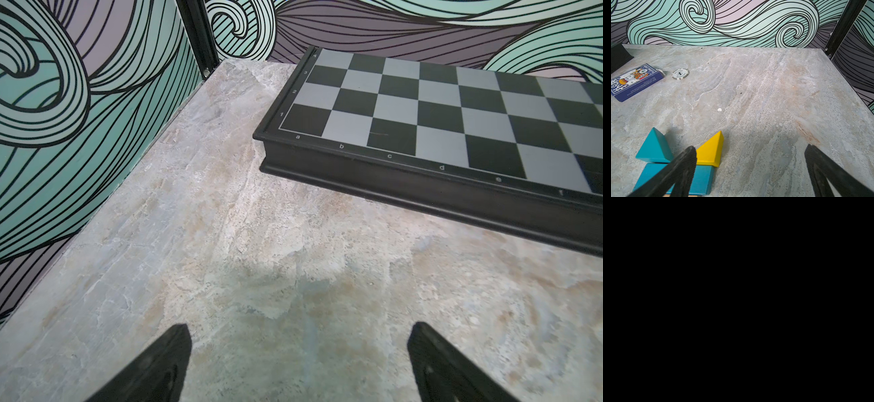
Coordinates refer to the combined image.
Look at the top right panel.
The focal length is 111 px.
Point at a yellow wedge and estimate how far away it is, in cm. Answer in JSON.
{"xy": [712, 149], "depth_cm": 15.3}
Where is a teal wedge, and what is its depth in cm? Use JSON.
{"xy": [655, 146], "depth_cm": 15.0}
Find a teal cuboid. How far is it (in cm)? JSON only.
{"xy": [700, 179], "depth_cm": 13.8}
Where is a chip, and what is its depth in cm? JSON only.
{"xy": [680, 73], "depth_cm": 29.1}
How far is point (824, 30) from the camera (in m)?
0.395
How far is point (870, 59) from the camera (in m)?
0.320
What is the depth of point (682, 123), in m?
0.200
